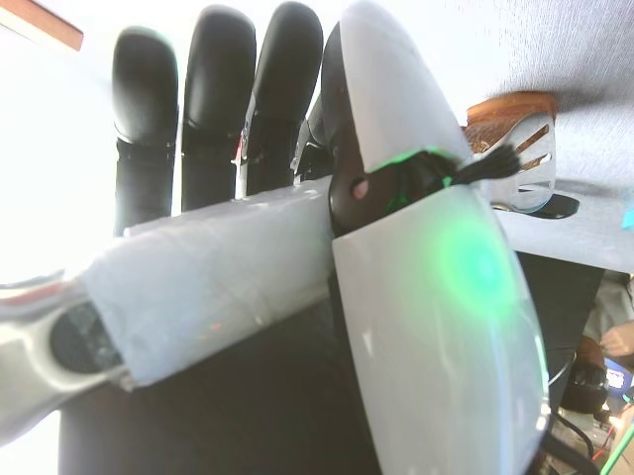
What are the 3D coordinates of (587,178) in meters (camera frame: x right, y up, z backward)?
(0.200, 0.051, -0.226)

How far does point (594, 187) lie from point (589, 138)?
0.280 ft

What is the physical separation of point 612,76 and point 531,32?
45mm

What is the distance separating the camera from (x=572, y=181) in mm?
239

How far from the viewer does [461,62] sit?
0.15m

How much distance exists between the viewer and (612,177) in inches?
8.36

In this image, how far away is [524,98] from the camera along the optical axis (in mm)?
153

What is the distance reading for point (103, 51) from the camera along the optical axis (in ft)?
0.78

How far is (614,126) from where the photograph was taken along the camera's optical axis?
0.16m

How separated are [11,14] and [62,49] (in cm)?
3.4

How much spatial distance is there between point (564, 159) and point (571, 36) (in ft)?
0.40

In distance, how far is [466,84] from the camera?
16.3 centimetres

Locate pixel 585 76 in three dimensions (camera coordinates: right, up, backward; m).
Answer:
(0.118, 0.075, -0.132)

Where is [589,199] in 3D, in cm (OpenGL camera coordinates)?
(23.4, 4.1, -26.2)

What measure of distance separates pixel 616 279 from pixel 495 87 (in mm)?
1195

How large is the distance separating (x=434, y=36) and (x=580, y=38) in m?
0.06

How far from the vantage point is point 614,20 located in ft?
0.34

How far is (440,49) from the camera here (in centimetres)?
14.3
